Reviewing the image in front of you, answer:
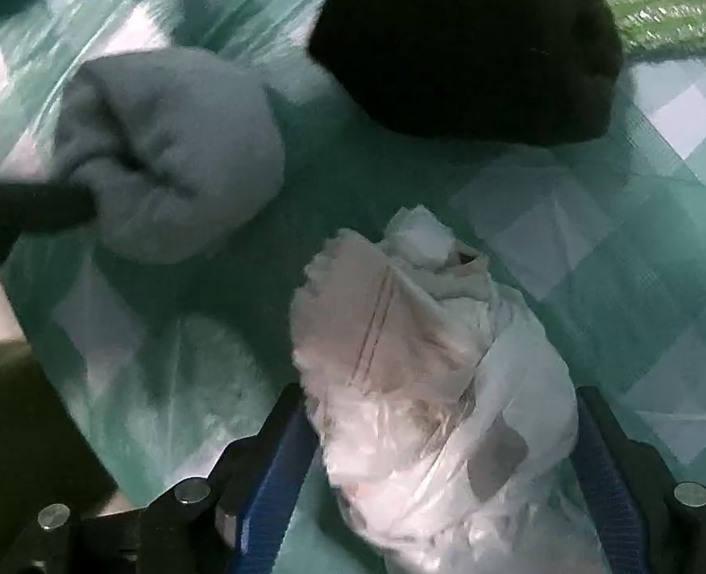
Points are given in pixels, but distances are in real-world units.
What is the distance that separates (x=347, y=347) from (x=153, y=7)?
0.437 ft

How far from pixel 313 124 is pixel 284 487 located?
0.089 meters

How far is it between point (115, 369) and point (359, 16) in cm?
11.7

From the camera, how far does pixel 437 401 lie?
0.082 m

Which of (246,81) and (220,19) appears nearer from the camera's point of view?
(246,81)

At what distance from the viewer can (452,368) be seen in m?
0.082

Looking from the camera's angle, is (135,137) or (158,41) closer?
(135,137)

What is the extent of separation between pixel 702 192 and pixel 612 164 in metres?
0.028

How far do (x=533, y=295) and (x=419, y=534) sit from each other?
64mm

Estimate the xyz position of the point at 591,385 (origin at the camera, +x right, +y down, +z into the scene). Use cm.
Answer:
(5.4, 2.3, 10.2)

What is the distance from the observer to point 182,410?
13.3 cm

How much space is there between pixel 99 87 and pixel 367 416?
0.303 ft

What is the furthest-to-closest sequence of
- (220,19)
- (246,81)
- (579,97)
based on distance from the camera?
(220,19)
(246,81)
(579,97)

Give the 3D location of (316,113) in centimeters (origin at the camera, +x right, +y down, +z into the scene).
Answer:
(-1.1, -4.6, 12.7)

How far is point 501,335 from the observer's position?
8.5cm

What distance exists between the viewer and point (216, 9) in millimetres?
134

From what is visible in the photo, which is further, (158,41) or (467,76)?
(158,41)

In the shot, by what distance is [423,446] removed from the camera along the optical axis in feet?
0.270

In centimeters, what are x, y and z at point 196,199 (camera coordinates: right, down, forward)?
(-3.1, -1.7, 9.3)

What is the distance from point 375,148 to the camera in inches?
4.87

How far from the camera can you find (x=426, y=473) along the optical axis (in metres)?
0.082

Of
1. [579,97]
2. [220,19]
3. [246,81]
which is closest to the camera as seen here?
[579,97]

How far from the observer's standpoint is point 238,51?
0.432ft
